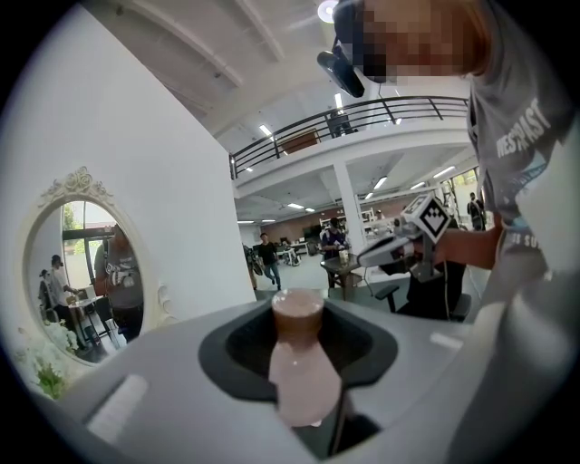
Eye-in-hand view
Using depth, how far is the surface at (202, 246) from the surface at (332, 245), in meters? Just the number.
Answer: 2.477
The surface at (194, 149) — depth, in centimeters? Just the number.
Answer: 70.4
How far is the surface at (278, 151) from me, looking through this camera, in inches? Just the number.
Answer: 117.3
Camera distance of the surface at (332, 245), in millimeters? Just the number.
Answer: 2772
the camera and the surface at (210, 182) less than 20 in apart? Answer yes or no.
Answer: no
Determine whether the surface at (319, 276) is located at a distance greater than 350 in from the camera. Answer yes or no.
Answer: no
